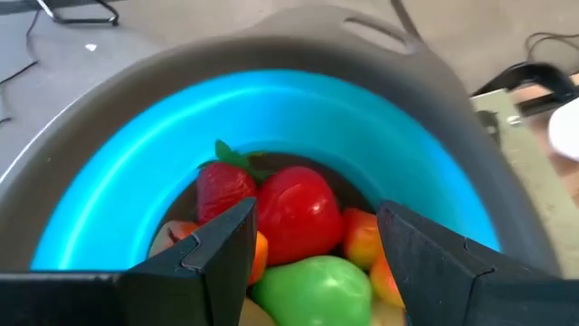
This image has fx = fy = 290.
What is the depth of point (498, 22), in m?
1.811
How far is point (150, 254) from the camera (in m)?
0.142
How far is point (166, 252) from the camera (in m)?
0.066
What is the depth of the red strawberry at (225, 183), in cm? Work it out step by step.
Actual size ≈ 2.9 cm
Edges: (197, 199), (246, 172)
Size in the image = sqrt((246 - 197)^2 + (199 - 172)^2) = 56 px
Distance from the camera = focal length * actual size / size in the image = 290 * 2.9 / 56 = 15.0 cm
